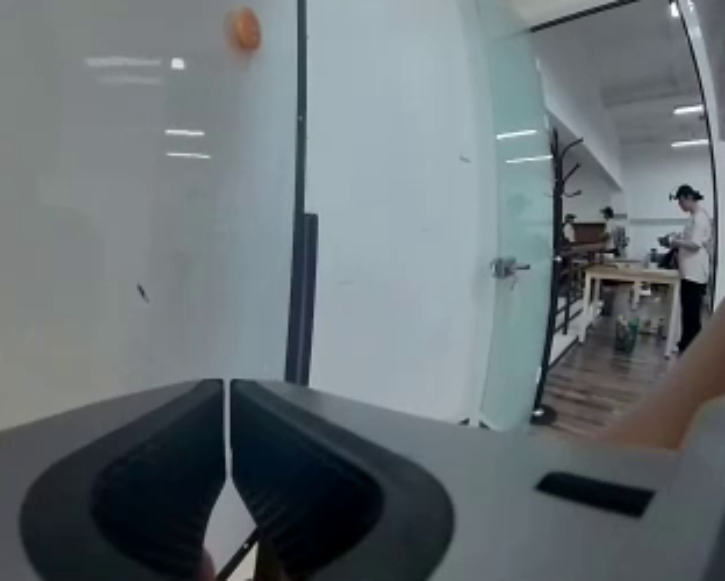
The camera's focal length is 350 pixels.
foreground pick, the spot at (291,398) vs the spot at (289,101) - the spot at (291,398)
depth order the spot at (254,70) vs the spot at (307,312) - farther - the spot at (307,312)
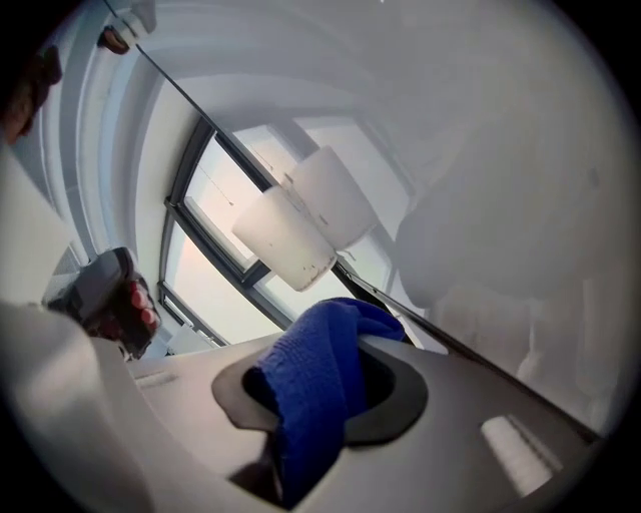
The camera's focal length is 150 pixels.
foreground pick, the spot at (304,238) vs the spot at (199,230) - the spot at (304,238)
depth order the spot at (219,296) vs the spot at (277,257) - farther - the spot at (219,296)
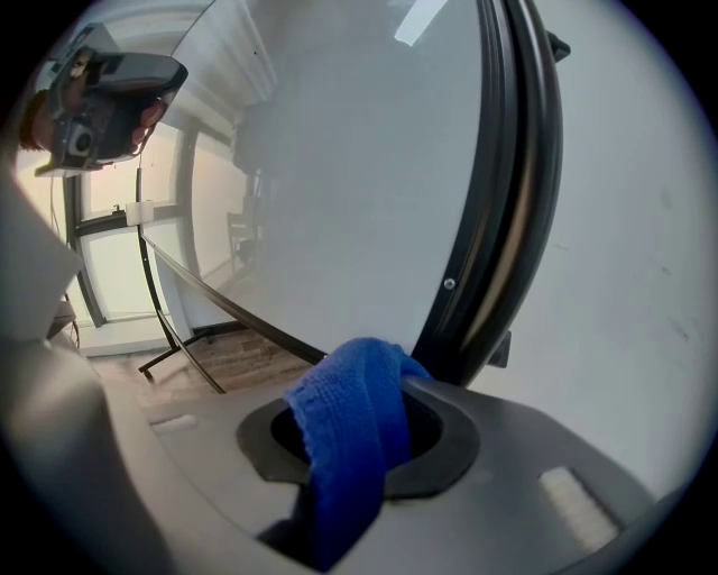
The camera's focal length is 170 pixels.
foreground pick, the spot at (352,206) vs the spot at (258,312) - the spot at (352,206)
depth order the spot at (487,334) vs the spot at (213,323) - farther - the spot at (213,323)
